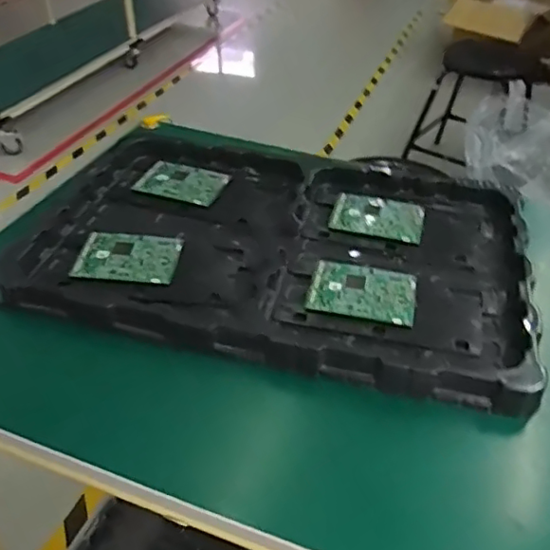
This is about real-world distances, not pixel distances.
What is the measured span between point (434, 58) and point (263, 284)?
2401 mm

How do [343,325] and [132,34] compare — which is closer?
[343,325]

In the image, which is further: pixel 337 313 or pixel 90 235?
pixel 90 235

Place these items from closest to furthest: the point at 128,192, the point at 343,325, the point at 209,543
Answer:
1. the point at 343,325
2. the point at 128,192
3. the point at 209,543

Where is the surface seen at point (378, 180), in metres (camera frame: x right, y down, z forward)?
(0.120, -0.108, 0.673)

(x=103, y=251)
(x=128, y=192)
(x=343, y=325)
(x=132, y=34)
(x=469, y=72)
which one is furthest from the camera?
(x=132, y=34)

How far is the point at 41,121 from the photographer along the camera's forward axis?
240.5 centimetres

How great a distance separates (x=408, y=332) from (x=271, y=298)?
124 millimetres

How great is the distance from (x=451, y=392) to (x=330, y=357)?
0.317 ft

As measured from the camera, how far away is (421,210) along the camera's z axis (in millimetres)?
630

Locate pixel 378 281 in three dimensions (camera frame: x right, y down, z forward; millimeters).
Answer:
(97, 6, 542)

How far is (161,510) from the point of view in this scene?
1.340ft

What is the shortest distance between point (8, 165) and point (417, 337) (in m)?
2.06

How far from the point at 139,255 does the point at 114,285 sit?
43mm

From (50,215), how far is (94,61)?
225.5cm

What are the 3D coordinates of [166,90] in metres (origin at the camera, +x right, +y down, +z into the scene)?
(-0.484, -0.821, 2.617)

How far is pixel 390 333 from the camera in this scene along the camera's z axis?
49.6 cm

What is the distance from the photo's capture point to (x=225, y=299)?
530mm

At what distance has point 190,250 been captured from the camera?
0.57 meters

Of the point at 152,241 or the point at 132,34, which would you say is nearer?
the point at 152,241

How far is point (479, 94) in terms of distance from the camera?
2.11 metres

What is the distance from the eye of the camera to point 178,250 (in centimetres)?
57.0

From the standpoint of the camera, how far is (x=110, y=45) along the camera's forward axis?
260.3 centimetres
